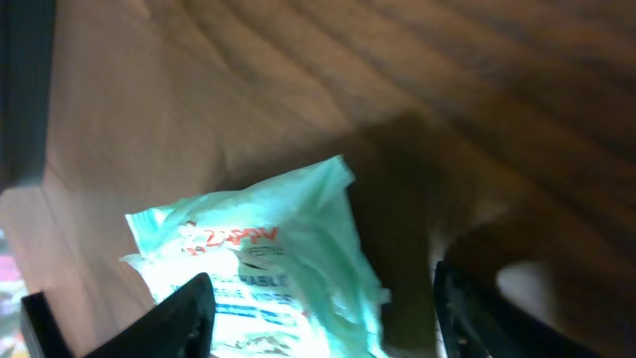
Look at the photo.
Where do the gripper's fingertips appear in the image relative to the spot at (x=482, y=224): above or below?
In the image, the gripper's fingertips are below the spot at (x=482, y=224).

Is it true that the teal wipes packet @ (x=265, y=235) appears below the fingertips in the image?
No.

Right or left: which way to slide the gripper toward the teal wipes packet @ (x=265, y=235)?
I'd say left.

